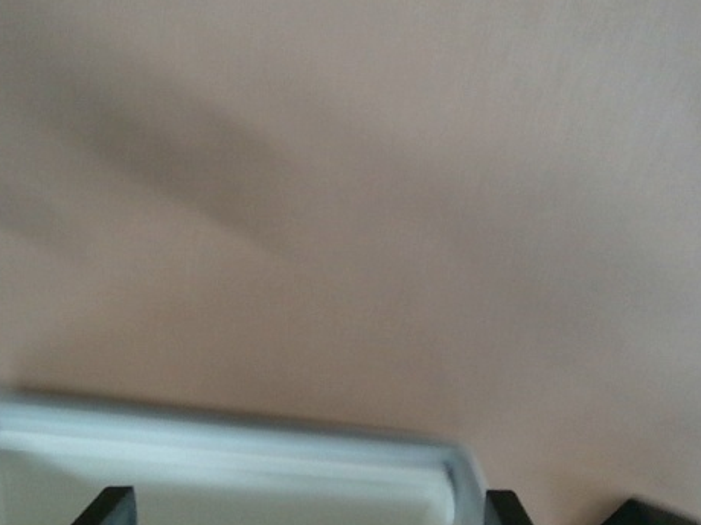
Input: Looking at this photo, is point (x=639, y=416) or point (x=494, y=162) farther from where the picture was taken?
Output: point (x=639, y=416)
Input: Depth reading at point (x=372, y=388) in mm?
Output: ~333 mm
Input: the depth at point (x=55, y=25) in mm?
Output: ~233 mm
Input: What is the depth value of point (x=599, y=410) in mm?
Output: ~354 mm
